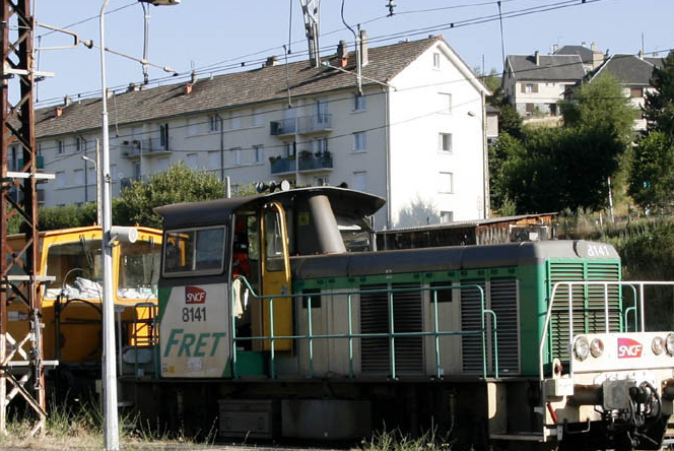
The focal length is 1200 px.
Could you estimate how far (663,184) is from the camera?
4749cm

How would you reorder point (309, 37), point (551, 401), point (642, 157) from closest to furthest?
point (551, 401), point (309, 37), point (642, 157)

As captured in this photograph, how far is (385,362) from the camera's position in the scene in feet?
51.8

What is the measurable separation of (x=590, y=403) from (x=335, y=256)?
392cm

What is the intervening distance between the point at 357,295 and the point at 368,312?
0.28 metres

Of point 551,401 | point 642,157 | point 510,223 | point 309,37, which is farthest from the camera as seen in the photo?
point 642,157

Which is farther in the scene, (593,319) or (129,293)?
(129,293)

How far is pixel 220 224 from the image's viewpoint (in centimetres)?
1670

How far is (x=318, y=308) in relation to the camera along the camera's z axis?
16.5m

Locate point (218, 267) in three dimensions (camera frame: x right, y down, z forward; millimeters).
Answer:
(-1653, 589, 16738)

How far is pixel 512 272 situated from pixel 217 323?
14.0 ft

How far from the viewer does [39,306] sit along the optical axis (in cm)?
1787

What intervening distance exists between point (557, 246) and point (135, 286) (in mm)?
8331

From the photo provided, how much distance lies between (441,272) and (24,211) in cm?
630

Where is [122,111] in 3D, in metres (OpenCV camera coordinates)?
(-12.67, -6.76, 70.46)

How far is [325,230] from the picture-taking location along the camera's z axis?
16.6m

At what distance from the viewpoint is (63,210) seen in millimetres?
62227

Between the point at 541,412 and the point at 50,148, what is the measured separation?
5906cm

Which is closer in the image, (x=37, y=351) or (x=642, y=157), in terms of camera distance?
(x=37, y=351)

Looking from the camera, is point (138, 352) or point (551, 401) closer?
point (551, 401)

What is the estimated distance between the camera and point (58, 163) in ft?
226

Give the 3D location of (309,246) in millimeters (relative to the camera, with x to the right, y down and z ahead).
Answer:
(-389, 289, 16669)

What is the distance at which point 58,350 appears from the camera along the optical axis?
19375mm
